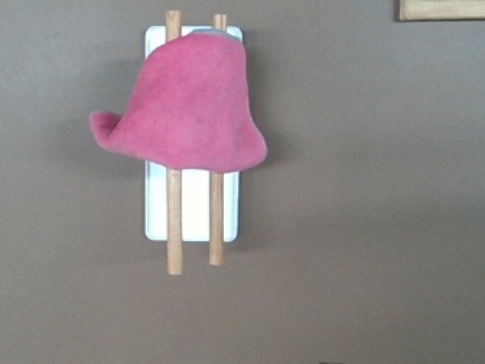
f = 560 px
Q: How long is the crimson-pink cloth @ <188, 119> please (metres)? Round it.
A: about 0.15 metres
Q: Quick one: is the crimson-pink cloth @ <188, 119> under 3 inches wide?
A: no
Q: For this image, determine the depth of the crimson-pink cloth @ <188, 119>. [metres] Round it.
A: about 0.50 metres
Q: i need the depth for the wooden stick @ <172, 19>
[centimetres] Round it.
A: about 50 centimetres
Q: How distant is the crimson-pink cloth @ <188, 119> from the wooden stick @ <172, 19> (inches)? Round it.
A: about 4 inches
